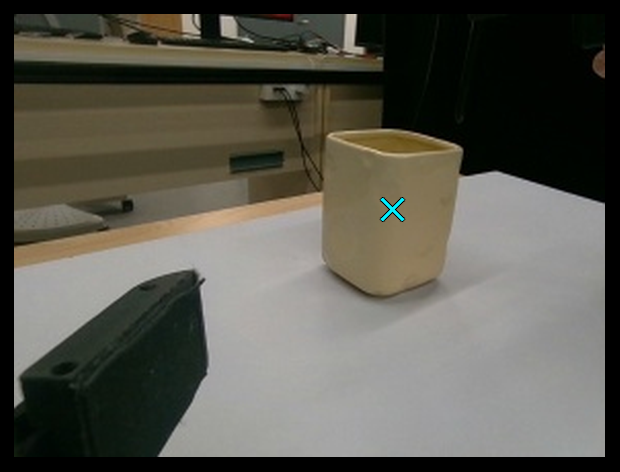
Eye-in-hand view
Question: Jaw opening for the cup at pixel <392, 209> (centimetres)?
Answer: Side to side, the width of the cup at pixel <392, 209> is about 9.9 cm.

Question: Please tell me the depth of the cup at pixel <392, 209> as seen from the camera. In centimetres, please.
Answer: In camera coordinates, the cup at pixel <392, 209> has a depth of 29.7 cm.

